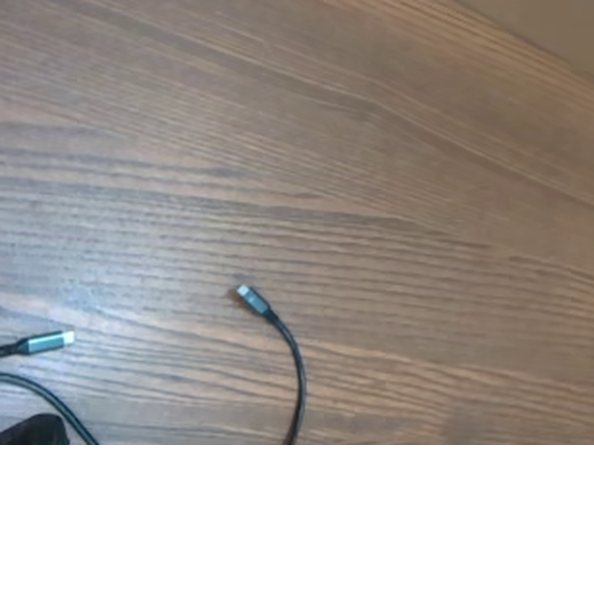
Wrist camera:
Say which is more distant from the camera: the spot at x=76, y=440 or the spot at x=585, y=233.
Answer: spot at x=585, y=233
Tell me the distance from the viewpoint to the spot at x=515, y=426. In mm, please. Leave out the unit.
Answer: 574
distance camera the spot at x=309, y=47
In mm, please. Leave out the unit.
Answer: 554
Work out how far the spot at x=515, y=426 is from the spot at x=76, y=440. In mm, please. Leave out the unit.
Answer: 386
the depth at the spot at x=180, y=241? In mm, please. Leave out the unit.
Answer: 470
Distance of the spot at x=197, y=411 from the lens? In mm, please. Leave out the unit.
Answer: 450
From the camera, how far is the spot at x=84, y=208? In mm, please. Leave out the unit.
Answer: 446
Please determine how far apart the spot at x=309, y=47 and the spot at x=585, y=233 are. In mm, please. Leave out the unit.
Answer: 375
